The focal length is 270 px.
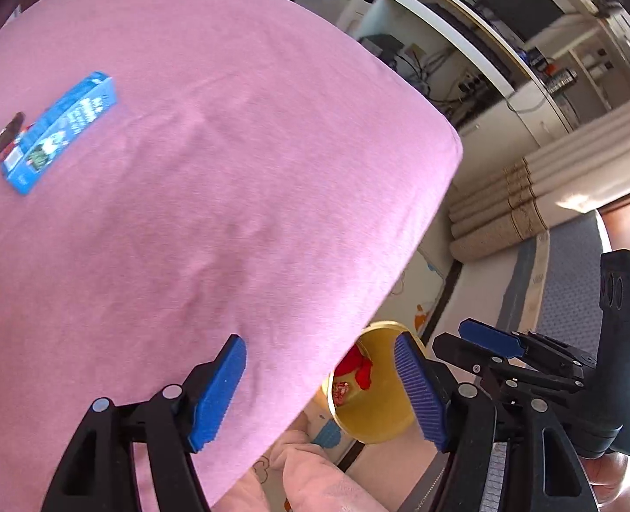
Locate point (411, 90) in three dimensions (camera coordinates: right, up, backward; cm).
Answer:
(19.8, 35.1, -45.9)

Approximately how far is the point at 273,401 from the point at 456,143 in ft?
1.857

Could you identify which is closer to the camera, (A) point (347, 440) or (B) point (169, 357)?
(B) point (169, 357)

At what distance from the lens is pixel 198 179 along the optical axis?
0.254 meters

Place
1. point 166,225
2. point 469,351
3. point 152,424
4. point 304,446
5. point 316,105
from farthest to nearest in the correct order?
1. point 304,446
2. point 316,105
3. point 166,225
4. point 469,351
5. point 152,424

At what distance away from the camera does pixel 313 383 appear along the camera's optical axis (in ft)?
0.836

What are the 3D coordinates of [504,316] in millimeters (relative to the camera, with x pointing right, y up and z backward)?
(524, -160, -592)

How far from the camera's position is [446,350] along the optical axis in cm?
15.3

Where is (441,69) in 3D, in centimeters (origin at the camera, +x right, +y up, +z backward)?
(62.6, 95.5, -100.0)

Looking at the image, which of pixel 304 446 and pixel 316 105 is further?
pixel 304 446

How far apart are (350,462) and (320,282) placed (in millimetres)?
742

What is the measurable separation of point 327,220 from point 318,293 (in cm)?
7.9

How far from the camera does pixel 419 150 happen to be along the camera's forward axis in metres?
0.378

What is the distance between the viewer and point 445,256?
1074 millimetres

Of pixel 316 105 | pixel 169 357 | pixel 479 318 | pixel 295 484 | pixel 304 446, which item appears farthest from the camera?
pixel 479 318

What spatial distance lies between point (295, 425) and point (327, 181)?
0.692 m

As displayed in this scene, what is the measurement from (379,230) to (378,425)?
1.721ft

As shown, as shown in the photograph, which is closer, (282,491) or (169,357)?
(169,357)

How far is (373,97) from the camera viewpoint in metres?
0.380

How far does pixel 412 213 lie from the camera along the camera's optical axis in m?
0.348

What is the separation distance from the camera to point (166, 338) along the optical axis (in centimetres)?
20.7

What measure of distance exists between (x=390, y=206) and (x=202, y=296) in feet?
0.791

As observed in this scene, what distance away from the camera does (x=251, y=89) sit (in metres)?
0.305
